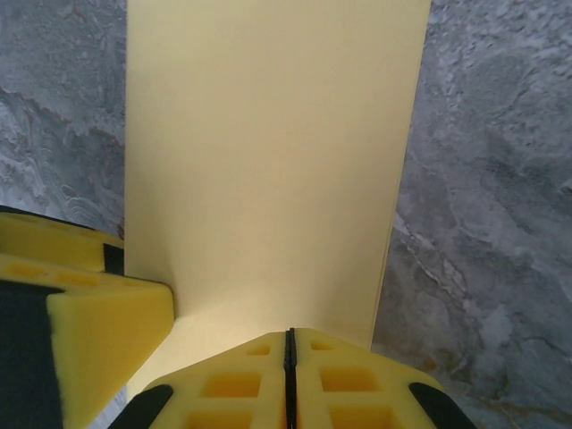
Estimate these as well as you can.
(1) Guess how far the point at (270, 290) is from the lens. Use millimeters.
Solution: Approximately 104 mm.
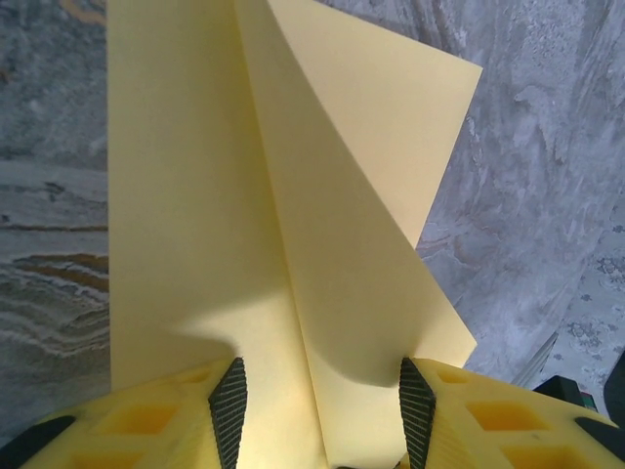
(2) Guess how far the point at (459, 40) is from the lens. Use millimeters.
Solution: Approximately 110 mm.
